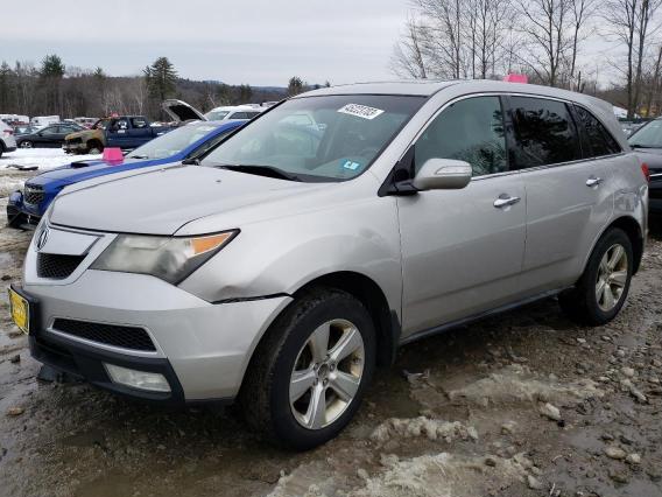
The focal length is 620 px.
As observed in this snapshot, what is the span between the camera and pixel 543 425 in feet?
10.6

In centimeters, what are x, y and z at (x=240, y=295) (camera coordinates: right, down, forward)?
(-37, 19, 249)

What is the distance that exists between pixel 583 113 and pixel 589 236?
0.91 m

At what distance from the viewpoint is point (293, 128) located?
12.5ft

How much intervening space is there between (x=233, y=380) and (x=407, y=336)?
111 cm

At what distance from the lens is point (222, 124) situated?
8.34 meters

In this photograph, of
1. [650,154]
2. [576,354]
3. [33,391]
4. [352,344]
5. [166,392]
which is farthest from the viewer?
[650,154]

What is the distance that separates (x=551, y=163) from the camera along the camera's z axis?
13.3ft

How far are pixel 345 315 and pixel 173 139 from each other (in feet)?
19.4

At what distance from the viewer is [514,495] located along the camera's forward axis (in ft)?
8.71

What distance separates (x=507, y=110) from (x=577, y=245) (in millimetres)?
1062

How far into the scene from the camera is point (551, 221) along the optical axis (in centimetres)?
396

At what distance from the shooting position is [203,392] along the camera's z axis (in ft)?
8.29

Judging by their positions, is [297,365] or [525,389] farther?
[525,389]

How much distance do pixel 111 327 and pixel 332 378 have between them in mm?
1040

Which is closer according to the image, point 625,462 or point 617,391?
point 625,462

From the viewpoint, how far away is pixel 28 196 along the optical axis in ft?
22.9

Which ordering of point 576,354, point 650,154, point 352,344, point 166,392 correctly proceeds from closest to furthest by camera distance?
point 166,392 < point 352,344 < point 576,354 < point 650,154

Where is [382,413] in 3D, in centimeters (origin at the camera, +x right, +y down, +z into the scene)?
(28, 89, 333)

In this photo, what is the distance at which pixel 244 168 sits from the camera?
3.45 m

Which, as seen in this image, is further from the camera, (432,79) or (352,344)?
(432,79)

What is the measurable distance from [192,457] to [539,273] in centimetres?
241

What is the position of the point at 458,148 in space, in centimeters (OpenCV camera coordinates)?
(72, -56, 352)
